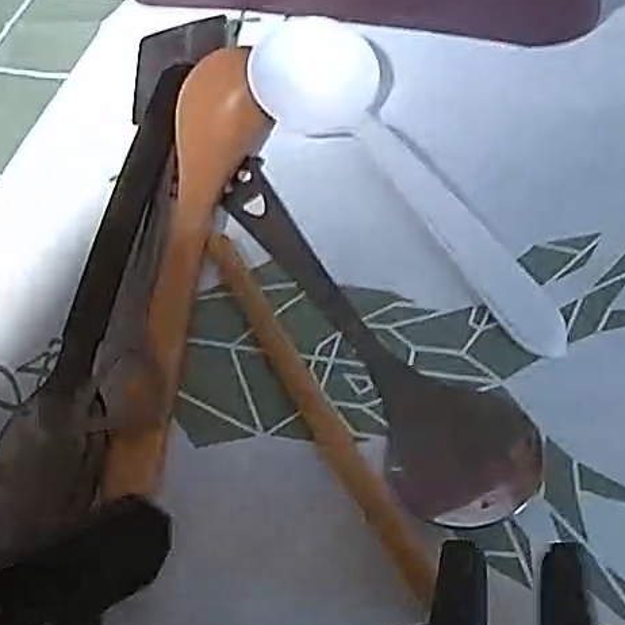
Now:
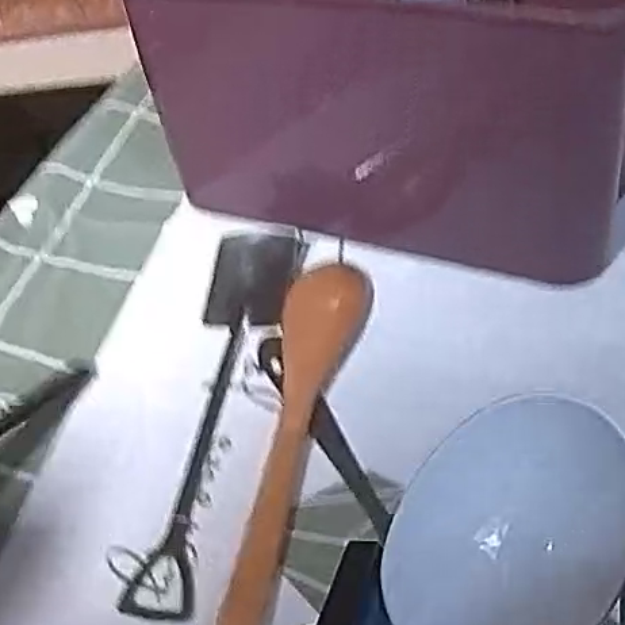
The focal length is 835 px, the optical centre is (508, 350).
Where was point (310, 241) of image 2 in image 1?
[248, 19]
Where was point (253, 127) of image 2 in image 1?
out of view
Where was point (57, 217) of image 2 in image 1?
out of view
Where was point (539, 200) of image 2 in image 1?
out of view
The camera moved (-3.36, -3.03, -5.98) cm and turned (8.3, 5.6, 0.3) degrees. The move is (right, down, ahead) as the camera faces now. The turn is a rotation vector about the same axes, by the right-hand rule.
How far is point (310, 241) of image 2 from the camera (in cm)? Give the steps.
Match in image 1: (248, 19)
Lens distortion: too large to triangulate
Estimated depth ≈ 31.3 cm
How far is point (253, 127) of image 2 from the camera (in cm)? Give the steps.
Match in image 1: out of view, so can't triangulate
Estimated depth ≈ 28.3 cm
